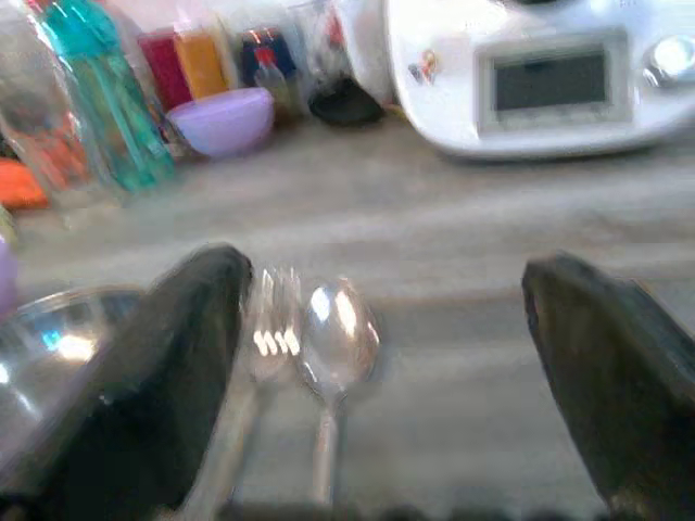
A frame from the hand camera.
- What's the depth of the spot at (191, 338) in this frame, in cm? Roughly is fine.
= 7
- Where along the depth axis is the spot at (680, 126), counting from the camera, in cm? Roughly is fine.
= 32
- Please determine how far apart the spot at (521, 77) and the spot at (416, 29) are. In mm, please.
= 108
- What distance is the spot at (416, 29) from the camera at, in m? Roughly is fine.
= 0.40
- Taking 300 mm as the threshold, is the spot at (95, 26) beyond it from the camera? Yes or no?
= Yes.
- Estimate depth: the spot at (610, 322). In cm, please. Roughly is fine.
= 7
